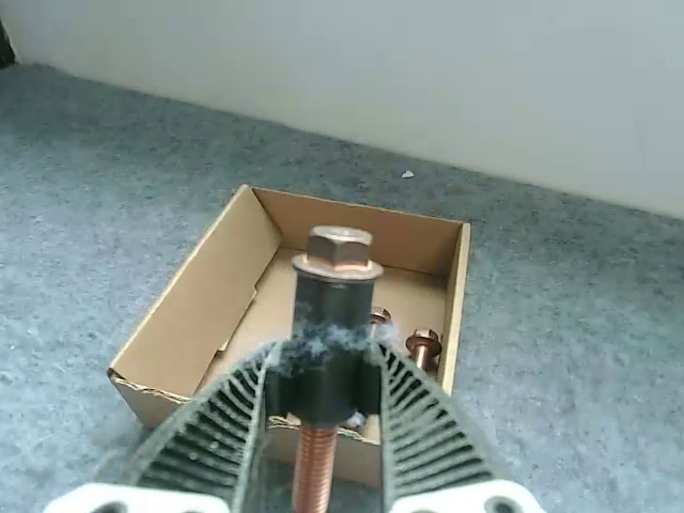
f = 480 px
closer to viewer the copper-coloured bolt seen at (x=340, y=249) vs the point at (x=646, y=228): The copper-coloured bolt seen at (x=340, y=249).
distance from the point at (x=82, y=159) to the black sleeve seen at (x=326, y=322): 432 mm.
depth reading for the black sleeve seen at (x=326, y=322): 106 mm.
lens-to-point at (x=227, y=86) distance: 494 mm.
farther from lens, the point at (x=417, y=35) or the point at (x=96, y=478): The point at (x=417, y=35).
lens-to-point at (x=82, y=159) distance: 446 mm.
